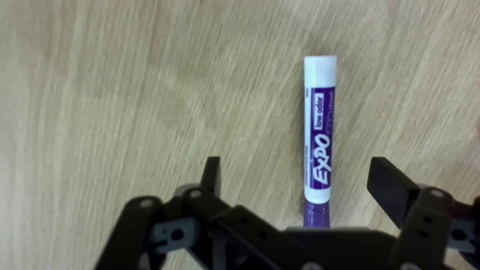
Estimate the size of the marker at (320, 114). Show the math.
True size ≈ 9.2 cm
Opposite edges: (320, 56), (320, 203)
Size in the image = 203 − 56 = 147 px
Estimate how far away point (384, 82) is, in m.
0.17
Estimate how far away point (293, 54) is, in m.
0.17
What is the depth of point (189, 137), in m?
0.18
